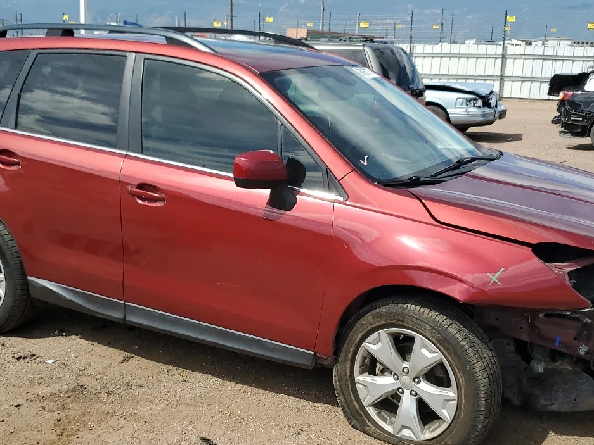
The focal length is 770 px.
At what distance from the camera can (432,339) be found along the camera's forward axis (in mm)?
3389

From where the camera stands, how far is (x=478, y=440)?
3.42m

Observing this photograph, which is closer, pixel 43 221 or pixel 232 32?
pixel 43 221

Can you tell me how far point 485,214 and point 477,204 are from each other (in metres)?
0.12

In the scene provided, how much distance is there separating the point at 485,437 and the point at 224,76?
2189mm

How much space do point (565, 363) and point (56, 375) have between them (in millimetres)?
2783

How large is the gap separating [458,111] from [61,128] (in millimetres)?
13283

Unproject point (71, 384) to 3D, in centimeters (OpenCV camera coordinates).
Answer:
(-127, 92, 431)

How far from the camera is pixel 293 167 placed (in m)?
3.71

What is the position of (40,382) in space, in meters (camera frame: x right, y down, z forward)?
(-1.45, 0.91, 4.32)

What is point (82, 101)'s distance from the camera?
441cm

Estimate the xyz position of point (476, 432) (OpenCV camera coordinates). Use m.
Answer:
(0.79, 0.93, 3.39)

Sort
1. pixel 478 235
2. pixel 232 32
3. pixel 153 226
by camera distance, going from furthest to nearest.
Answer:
1. pixel 232 32
2. pixel 153 226
3. pixel 478 235

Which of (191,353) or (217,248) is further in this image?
(191,353)

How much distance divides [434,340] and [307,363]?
709mm

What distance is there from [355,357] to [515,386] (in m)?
0.81

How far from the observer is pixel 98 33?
15.9ft

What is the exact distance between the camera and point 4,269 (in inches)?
186

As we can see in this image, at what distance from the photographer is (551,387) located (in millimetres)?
3702

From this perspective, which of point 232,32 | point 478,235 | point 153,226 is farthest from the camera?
point 232,32

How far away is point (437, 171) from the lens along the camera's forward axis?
13.2 feet

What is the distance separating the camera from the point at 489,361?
335cm

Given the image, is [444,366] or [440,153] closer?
[444,366]
